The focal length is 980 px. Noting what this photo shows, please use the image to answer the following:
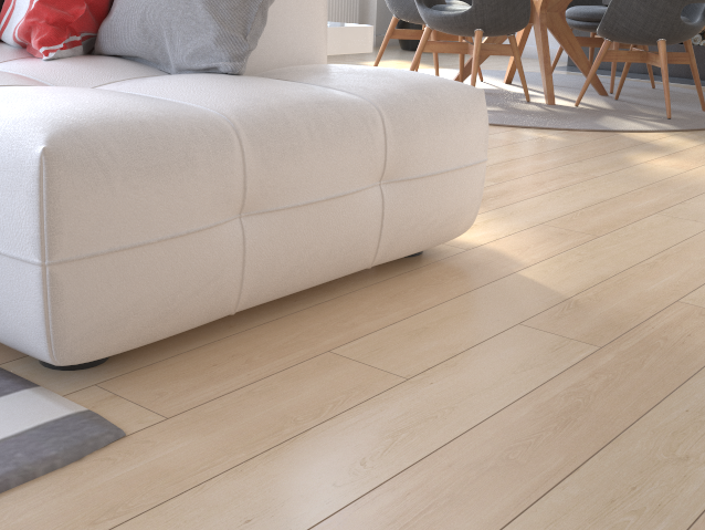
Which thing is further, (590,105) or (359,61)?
(359,61)

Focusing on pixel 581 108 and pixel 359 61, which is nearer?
pixel 581 108

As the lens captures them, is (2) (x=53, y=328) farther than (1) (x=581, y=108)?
No

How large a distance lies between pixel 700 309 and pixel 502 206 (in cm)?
92

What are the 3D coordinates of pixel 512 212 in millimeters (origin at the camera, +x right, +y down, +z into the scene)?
(465, -151, 2841)

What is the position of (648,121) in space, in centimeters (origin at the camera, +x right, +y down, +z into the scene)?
(142, -69, 468)

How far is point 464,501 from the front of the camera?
1304 mm

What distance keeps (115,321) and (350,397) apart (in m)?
0.40

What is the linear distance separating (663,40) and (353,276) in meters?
3.18

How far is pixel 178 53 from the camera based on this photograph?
2150 mm

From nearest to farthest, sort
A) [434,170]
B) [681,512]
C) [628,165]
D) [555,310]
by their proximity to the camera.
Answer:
[681,512]
[555,310]
[434,170]
[628,165]

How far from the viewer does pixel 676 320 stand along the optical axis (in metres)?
2.01

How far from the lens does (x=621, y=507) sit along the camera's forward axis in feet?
4.28

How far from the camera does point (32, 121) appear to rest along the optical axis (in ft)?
4.95

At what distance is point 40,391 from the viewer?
1.56 m

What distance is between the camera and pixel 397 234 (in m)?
2.14

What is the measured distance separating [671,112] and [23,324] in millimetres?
4203

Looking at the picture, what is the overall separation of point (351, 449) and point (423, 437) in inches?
4.6

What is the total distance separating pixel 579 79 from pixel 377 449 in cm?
539

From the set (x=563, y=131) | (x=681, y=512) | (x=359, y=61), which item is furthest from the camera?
(x=359, y=61)

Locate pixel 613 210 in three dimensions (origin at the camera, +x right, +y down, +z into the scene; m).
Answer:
(0.78, -0.16, 2.92)

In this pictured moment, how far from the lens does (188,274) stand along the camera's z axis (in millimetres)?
1667

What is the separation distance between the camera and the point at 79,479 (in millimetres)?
1324
